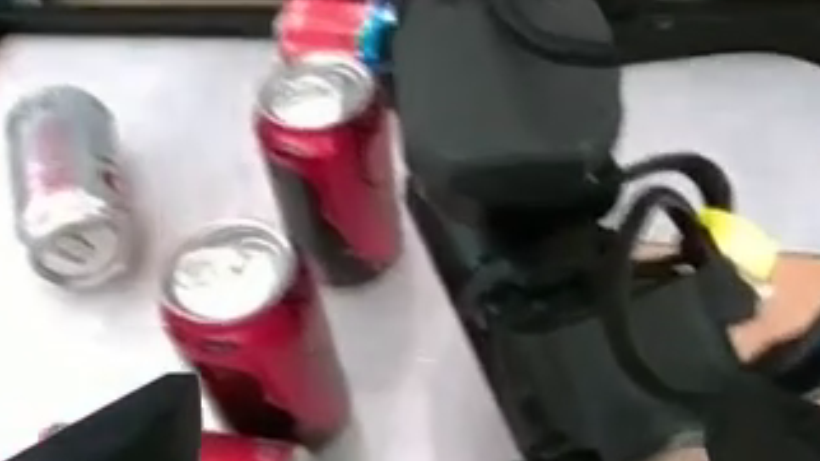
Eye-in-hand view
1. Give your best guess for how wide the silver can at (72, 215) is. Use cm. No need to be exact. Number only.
6
